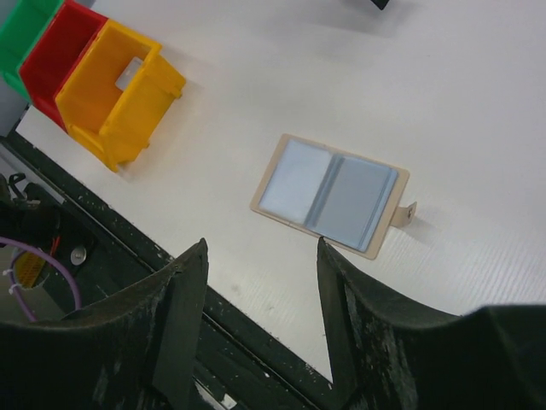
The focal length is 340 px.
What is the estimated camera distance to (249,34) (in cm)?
48.0

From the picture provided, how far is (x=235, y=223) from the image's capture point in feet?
1.38

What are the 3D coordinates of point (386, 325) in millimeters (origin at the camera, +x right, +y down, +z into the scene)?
(20, 22, 61)

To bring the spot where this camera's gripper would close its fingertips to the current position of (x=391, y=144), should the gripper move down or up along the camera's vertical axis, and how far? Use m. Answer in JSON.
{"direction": "up", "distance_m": 0.089}

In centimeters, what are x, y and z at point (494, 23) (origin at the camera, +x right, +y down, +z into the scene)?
(24.1, -20.1, 36.4)

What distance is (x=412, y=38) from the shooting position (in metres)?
0.39

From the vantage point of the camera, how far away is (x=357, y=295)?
0.09 metres

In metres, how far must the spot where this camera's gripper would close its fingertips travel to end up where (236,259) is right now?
0.27

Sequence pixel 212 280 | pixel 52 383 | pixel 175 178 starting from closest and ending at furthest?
pixel 52 383, pixel 212 280, pixel 175 178

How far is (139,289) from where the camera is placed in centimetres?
9.4

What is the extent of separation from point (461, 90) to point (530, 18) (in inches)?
3.99

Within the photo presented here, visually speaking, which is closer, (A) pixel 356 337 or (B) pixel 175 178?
(A) pixel 356 337

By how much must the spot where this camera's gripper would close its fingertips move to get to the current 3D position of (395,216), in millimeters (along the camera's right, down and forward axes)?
(133, -9, 206)

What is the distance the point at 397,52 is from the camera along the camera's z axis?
0.40 m

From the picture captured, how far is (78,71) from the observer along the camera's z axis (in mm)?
466

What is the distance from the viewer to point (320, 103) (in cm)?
41.5

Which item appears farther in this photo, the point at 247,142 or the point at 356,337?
the point at 247,142

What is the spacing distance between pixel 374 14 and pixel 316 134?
0.17m

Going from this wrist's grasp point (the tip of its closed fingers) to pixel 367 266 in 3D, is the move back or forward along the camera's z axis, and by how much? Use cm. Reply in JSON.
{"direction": "forward", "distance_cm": 20.4}

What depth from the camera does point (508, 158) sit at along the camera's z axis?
33.0cm

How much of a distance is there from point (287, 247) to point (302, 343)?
10.6cm

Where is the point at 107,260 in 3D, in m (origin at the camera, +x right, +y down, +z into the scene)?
(-0.240, 0.077, 0.476)

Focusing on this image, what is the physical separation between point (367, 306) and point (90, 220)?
524mm

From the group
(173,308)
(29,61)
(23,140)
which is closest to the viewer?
(173,308)

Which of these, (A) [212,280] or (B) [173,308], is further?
(A) [212,280]

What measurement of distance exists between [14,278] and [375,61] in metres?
0.63

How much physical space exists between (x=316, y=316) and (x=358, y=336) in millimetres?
298
